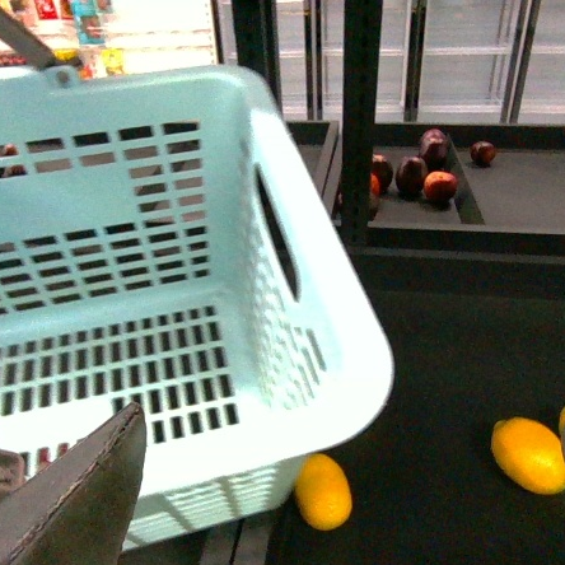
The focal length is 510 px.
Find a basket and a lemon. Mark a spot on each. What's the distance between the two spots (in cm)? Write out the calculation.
Basket: pixel (92, 272), depth ≈ 41.0 cm
Lemon: pixel (524, 446), depth ≈ 54.0 cm
Offset in the image plane ≈ 44.2 cm
Depth offset = 54.0 − 41.0 = 13.0 cm
Straight-line distance = √(offset in the image plane² + depth offset²) = √(44.2² + 13.0²) = 46.1 cm
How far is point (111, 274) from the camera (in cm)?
42.0
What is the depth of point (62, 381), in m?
0.42
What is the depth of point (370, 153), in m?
0.81
